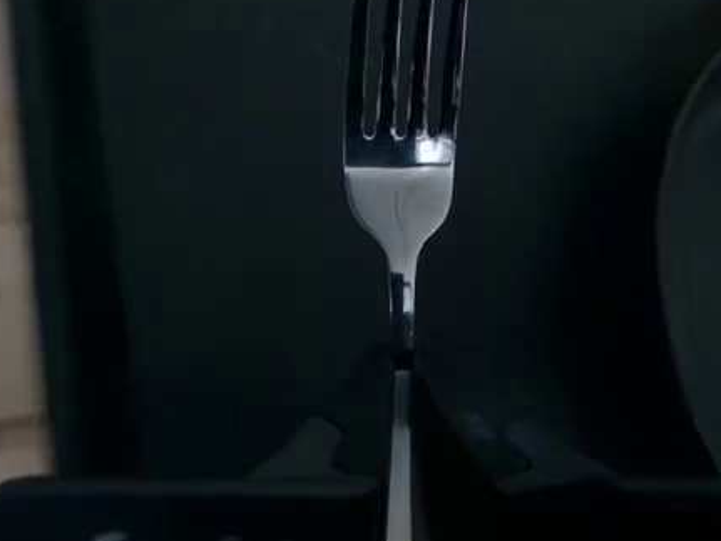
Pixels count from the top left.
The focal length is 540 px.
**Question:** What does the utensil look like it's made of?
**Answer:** It looks like shiny, polished metal.

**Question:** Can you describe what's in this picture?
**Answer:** A shiny fork points away from the camera over a dark, tray-like surface, with the edge of a dark rounded object on the right and a blurry light brown strip on the left.

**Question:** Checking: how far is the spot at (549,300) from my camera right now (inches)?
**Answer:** 8.0 in.

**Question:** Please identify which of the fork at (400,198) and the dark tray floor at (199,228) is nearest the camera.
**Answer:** The fork.

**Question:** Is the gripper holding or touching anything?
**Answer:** It seems to be holding a fork by its handle.

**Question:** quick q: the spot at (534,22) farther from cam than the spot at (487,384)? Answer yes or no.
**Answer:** Yes.

